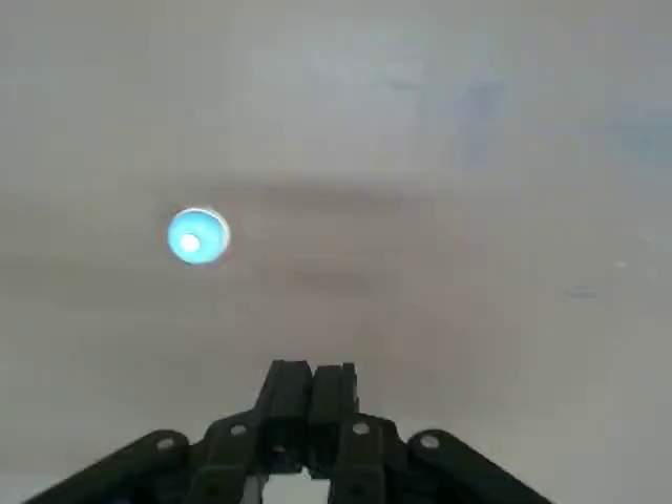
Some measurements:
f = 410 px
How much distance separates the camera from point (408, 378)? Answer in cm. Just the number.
52.4
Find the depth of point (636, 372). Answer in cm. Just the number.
52.2
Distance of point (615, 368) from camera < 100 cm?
yep
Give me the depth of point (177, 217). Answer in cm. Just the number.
44.1
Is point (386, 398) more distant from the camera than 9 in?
yep
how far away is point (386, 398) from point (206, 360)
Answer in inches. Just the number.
9.4
